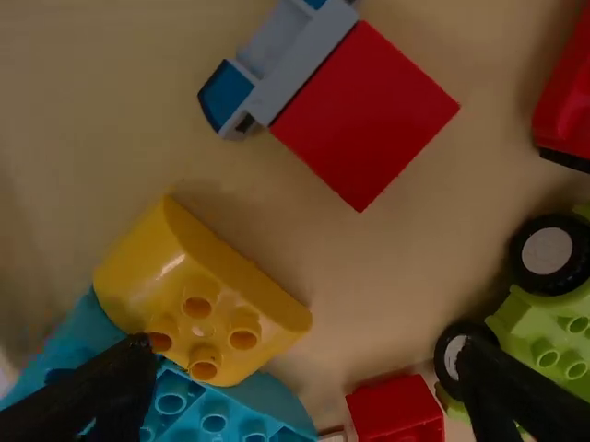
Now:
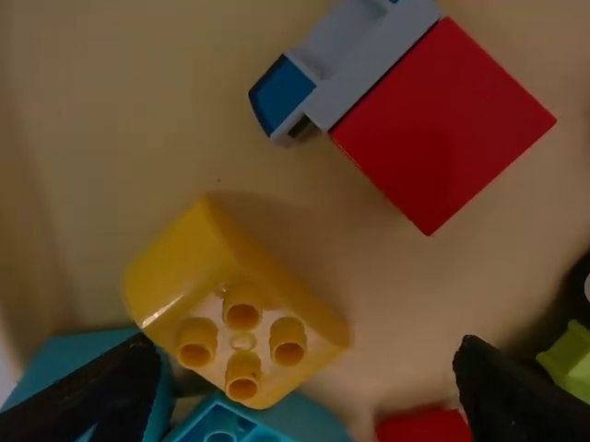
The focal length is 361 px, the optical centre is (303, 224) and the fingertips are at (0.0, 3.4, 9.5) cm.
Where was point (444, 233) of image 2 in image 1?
[384, 212]
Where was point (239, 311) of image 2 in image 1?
[195, 303]
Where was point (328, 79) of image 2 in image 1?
[265, 80]
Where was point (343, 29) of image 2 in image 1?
[276, 33]
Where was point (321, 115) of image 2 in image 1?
[261, 112]
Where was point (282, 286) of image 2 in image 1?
[235, 279]
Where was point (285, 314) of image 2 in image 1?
[237, 304]
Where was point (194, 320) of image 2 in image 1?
[156, 311]
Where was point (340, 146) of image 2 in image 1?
[279, 139]
